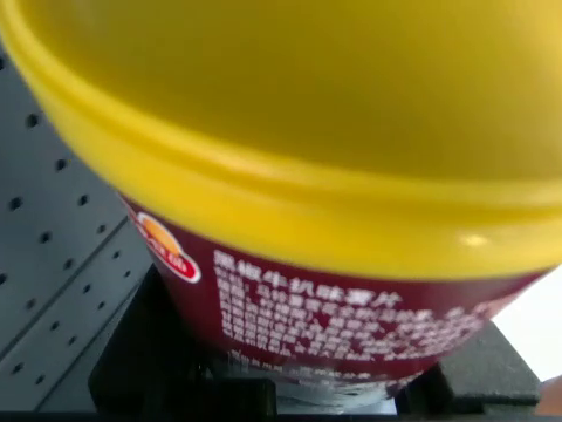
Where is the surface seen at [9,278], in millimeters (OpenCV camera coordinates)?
(-117, 29, 158)

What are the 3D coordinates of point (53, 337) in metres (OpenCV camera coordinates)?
(-0.118, 0.065, 0.190)

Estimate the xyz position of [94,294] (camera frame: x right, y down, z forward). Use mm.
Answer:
(-104, 47, 207)

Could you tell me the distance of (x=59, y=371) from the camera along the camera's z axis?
0.200 metres

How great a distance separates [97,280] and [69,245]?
0.033 metres

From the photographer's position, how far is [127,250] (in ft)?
0.729

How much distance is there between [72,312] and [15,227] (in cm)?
6.3

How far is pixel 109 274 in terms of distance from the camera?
0.702 ft

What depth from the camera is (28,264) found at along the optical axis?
164mm

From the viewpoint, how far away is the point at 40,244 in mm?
166

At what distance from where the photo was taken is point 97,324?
0.216m

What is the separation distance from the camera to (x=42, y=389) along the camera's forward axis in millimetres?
194

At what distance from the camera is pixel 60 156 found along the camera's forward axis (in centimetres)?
16.4

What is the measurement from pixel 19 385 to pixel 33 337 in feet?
0.084

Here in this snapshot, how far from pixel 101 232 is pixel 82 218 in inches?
0.66

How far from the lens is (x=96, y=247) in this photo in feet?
0.651

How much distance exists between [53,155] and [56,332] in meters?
0.094
